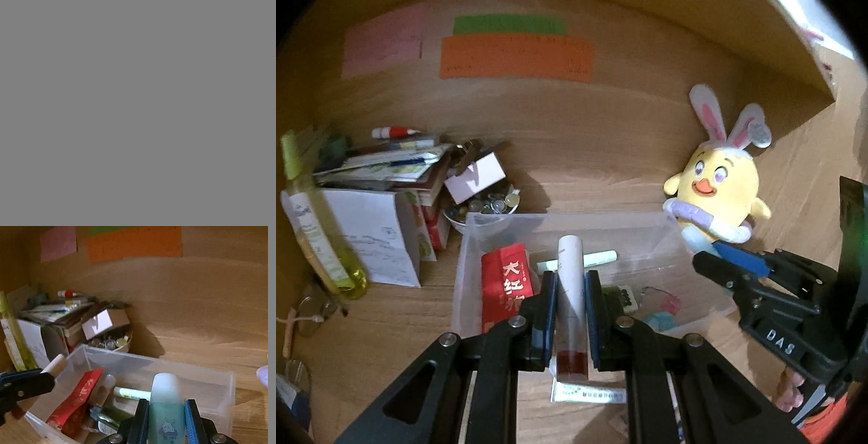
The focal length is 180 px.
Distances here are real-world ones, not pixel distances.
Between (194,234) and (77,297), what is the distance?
28.1 cm

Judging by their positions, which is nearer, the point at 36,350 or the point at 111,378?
the point at 111,378

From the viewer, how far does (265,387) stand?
0.25 meters

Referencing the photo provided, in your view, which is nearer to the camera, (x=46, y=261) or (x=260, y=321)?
(x=260, y=321)

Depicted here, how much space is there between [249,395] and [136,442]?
26.7 centimetres

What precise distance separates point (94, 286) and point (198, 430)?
38.0cm

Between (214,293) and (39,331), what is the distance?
0.33 m

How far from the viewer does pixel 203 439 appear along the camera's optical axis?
0.221 feet

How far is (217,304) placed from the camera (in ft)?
0.96

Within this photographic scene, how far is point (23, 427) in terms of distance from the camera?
247 mm

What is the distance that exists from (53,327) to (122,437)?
304 mm

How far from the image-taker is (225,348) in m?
0.32

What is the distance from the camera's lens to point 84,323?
35.7 cm

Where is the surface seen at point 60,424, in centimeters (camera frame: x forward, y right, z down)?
(20.0, -10.4, 11.2)

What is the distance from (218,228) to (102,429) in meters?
0.35

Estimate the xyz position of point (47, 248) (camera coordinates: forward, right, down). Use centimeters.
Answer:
(40.5, -24.4, -24.3)

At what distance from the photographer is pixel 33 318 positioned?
0.34 metres

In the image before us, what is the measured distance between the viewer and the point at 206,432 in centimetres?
7.5

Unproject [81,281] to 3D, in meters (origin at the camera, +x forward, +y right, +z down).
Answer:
(0.405, -0.129, -0.131)

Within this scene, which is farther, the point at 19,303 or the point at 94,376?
the point at 19,303

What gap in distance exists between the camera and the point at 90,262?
1.220 ft

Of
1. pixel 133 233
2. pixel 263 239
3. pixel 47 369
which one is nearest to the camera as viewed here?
pixel 47 369

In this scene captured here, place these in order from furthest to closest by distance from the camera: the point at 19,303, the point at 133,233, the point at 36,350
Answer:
the point at 19,303 > the point at 36,350 > the point at 133,233
